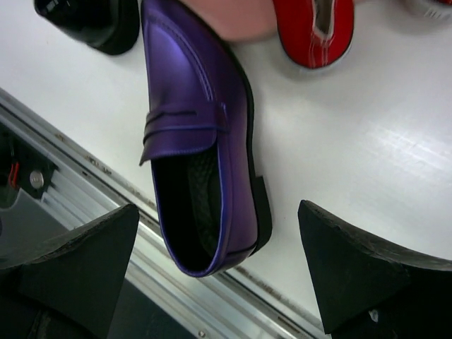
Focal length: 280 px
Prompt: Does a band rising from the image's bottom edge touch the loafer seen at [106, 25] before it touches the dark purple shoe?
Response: No

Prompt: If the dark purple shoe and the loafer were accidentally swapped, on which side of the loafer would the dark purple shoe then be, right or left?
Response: Left

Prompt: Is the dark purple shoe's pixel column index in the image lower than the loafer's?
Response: No

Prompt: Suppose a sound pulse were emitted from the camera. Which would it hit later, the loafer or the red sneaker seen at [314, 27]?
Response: The loafer

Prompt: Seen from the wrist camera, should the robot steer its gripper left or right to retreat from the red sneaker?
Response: Left

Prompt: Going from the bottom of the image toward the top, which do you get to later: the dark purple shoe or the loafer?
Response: The loafer

